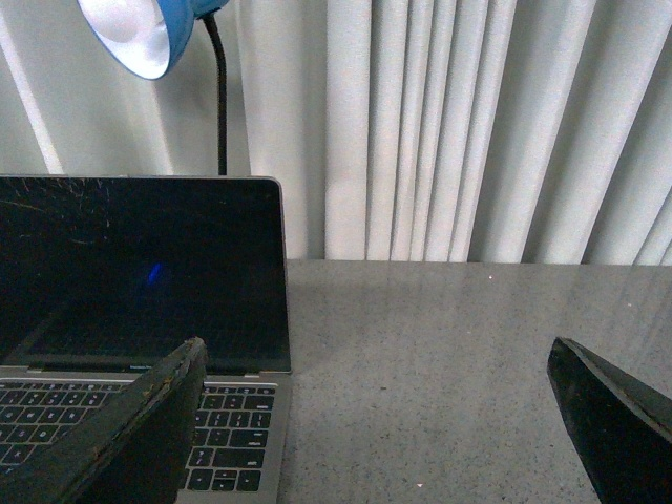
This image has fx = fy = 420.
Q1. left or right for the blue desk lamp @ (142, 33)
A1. My answer: left.

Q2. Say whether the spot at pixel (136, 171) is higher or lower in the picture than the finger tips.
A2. The spot at pixel (136, 171) is higher in the picture.

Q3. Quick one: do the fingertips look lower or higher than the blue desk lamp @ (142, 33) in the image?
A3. In the image, the fingertips appear lower than the blue desk lamp @ (142, 33).

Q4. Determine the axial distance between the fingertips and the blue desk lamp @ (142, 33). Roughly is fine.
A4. 33 cm more.

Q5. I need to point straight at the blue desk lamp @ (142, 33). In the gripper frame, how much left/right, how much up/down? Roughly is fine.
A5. Shift 18 cm to the left and 6 cm up.

